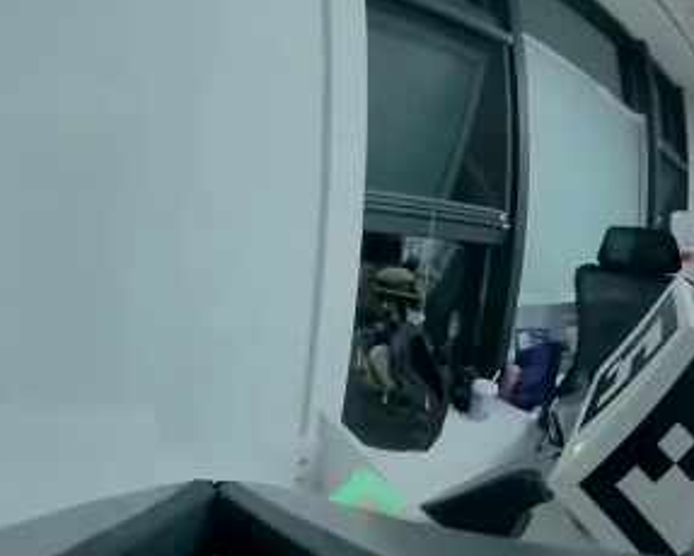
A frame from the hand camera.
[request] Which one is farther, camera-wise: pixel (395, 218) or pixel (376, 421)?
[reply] pixel (395, 218)
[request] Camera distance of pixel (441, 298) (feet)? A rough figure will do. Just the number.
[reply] 6
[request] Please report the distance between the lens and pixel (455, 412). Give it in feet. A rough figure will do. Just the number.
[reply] 5
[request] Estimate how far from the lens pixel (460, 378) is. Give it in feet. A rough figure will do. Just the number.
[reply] 5
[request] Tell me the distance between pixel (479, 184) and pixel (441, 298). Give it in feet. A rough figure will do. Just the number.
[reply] 2
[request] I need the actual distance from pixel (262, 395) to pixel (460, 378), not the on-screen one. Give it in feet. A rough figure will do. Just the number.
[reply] 3
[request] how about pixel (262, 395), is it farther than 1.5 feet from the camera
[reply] yes
